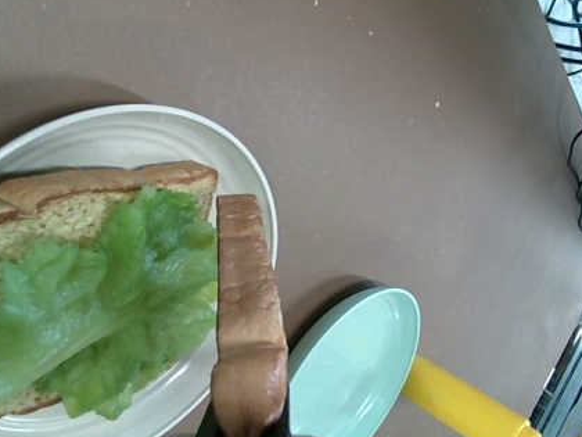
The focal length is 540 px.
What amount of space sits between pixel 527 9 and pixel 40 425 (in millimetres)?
514

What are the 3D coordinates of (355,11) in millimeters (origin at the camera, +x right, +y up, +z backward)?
(40, 130, -335)

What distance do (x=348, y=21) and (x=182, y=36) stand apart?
12.3 centimetres

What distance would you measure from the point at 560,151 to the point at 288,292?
510 mm

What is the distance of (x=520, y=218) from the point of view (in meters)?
0.702

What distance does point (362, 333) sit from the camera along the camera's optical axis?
0.490 metres

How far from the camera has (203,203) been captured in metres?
0.272

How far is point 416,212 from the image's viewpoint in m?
0.491

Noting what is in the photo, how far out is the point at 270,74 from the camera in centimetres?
30.6

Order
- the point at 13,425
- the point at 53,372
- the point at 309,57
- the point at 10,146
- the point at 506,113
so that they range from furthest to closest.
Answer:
1. the point at 506,113
2. the point at 309,57
3. the point at 13,425
4. the point at 53,372
5. the point at 10,146

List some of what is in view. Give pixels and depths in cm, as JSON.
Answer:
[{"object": "lettuce", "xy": [86, 315], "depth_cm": 21.6}]

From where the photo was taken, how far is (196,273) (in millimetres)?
260

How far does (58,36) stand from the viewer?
217 millimetres

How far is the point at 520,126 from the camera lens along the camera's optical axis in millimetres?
589

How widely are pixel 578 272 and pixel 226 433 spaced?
112.0 centimetres

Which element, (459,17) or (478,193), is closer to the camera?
(459,17)

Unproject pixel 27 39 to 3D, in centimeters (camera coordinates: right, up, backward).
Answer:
(-10.5, 7.1, -20.9)

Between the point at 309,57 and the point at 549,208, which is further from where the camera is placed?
the point at 549,208
